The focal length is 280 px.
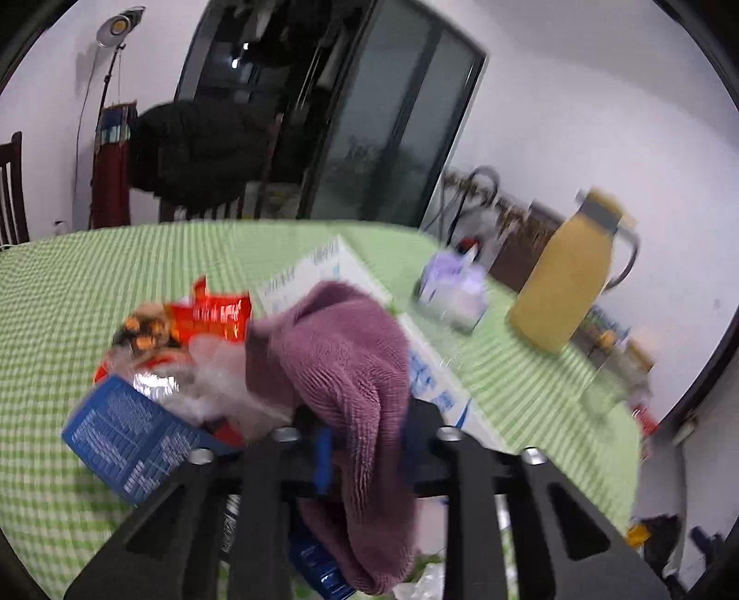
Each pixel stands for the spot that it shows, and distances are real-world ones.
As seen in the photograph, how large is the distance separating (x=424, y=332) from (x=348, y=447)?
31.2 cm

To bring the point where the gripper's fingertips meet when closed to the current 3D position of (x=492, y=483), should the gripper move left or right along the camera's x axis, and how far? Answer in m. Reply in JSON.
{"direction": "right", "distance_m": 0.032}

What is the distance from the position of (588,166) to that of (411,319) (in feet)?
8.251

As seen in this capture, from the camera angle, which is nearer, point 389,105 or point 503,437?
point 503,437

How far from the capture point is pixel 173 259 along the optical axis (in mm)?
337

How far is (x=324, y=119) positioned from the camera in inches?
65.82

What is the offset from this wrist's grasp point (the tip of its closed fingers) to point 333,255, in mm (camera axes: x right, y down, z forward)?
(-21, -72, 55)

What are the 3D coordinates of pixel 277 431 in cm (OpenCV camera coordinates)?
(-2.7, 3.7, 7.9)

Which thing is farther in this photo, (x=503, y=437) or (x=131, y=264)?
(x=131, y=264)

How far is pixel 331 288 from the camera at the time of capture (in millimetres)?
136

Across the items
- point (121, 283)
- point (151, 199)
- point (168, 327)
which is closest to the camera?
point (168, 327)

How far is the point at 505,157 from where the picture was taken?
2240 mm

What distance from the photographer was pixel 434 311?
1.351 ft

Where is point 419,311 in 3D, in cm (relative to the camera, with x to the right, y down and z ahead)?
(8.1, 0.2, 42.3)

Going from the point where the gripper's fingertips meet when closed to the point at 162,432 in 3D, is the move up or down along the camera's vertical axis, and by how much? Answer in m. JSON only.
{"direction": "down", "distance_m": 0.029}

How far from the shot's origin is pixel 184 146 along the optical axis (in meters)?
0.620

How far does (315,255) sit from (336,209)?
7.174ft

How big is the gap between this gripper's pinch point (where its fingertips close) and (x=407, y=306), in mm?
304

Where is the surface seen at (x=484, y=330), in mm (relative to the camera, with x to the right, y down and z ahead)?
(198, 33, 445)

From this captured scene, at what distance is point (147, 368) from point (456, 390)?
19.9cm

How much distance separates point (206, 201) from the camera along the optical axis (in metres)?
0.741

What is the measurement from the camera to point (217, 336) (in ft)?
0.691

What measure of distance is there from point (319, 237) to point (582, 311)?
1.707 ft

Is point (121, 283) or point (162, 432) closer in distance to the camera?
point (162, 432)

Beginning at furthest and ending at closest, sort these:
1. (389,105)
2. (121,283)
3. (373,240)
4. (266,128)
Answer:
(389,105) → (266,128) → (373,240) → (121,283)

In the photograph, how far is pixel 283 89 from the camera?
2.459 m

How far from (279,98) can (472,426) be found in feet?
11.921
